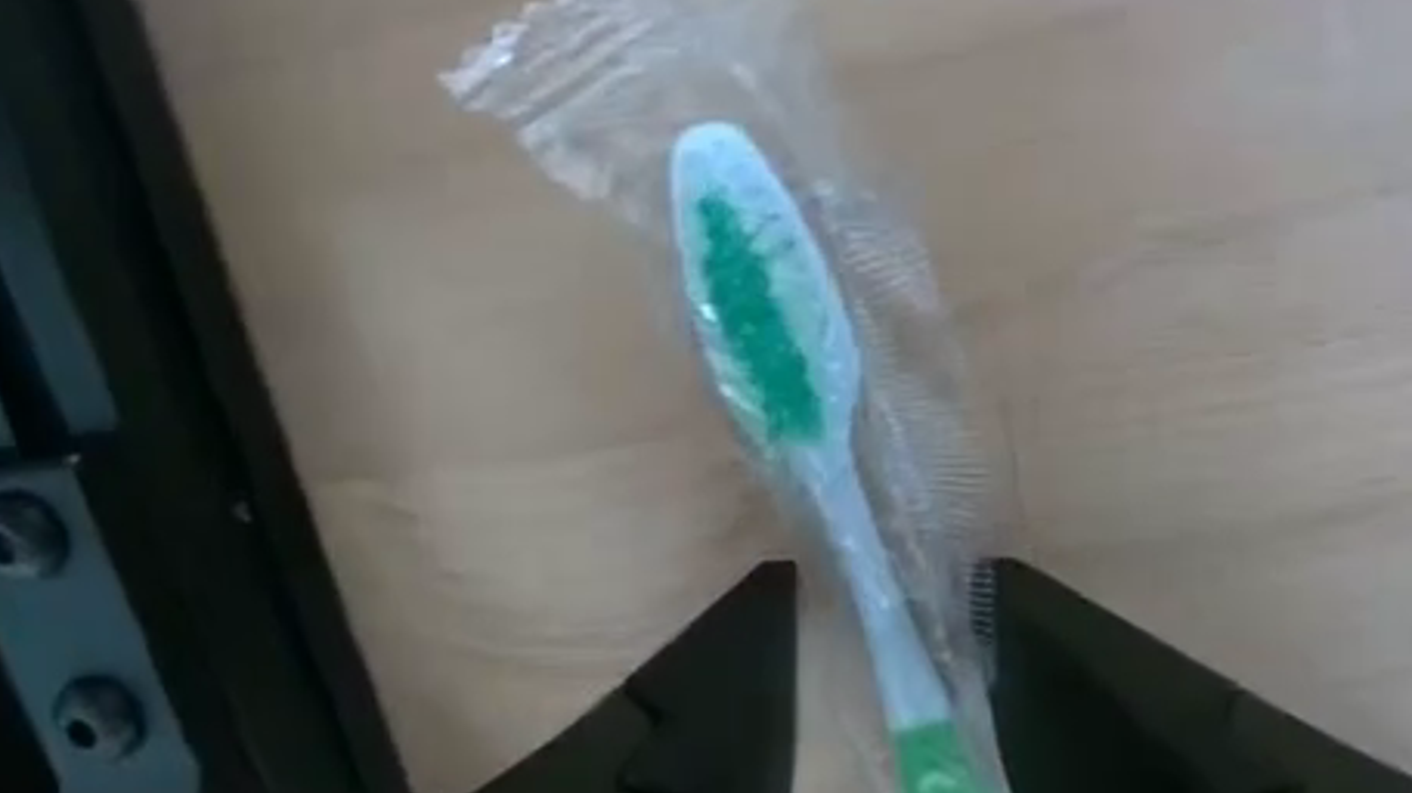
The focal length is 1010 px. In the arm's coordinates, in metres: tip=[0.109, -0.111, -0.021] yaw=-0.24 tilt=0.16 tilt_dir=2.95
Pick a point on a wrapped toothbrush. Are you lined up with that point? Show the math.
Wrapped toothbrush: pixel (837, 552)
Spot straight below the gripper: (890, 594)
Error right in the image ≈ -0.005 m
Error up in the image ≈ 0.009 m
Image right, in the arm's axes = (cos(yaw), sin(yaw)) = (cos(-0.24), sin(-0.24)) = (0.971, -0.238)
Image up, in the arm's axes = (-sin(yaw), cos(yaw)) = (0.238, 0.971)
Move = error right · image right + error up · image up = -0.005 · (0.971, -0.238) + 0.009 · (0.238, 0.971) = (-0.003, 0.010) m
Target = tip + move = (0.109, -0.111) + (-0.003, 0.010) = (0.106, -0.101) m
Distance to move = √((-0.003)² + 0.010²) = 0.010 m
Lined up (within 0.02 m)? 0.010 < 0.02, so yes
